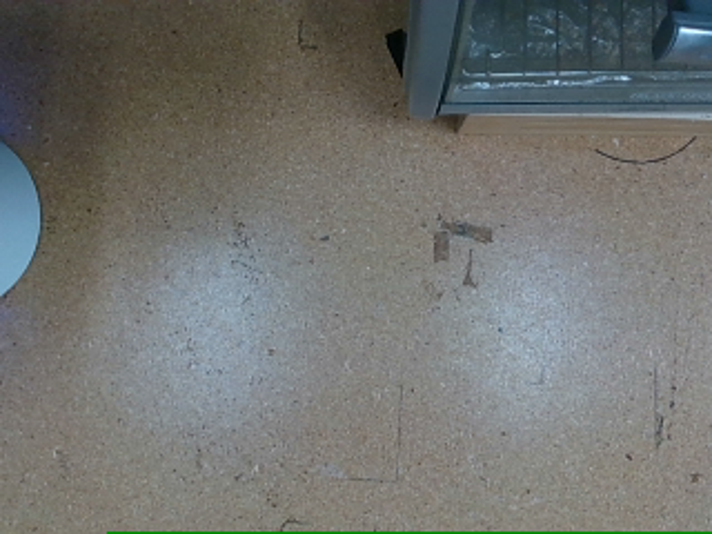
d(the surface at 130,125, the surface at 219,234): 10.7 centimetres
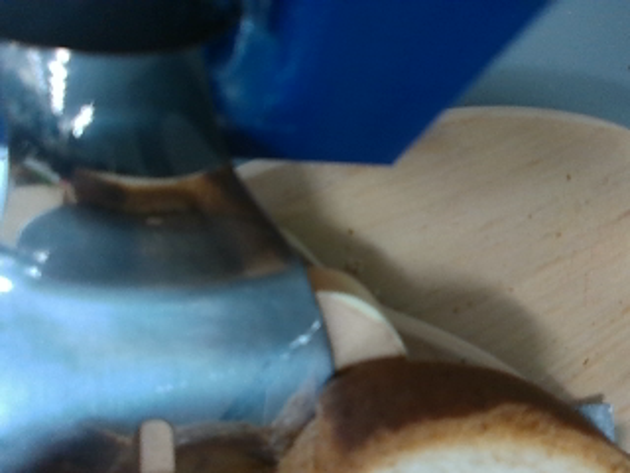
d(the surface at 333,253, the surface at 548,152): 4.3 centimetres
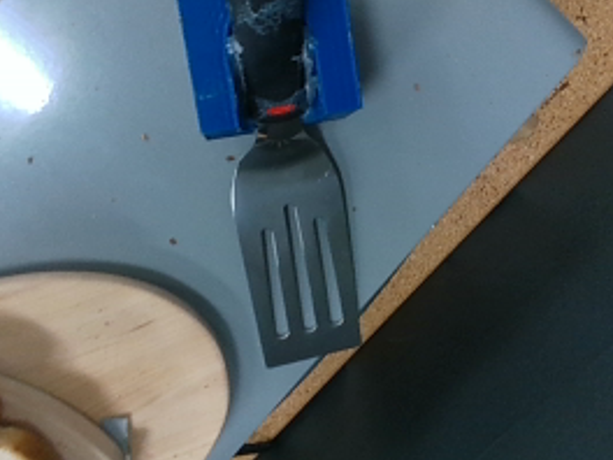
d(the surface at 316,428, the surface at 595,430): 24.8 centimetres
